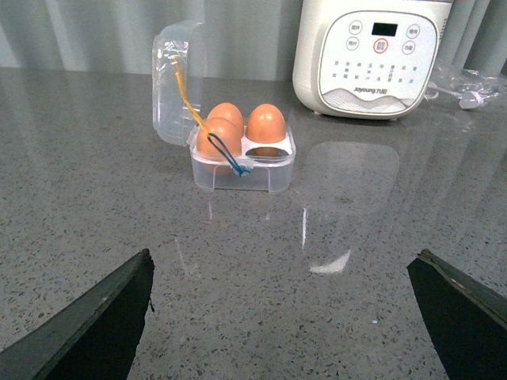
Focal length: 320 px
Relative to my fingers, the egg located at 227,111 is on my left.
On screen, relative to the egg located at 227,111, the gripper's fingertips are lower.
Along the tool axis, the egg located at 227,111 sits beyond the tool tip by 24.1cm.
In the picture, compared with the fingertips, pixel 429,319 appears lower.
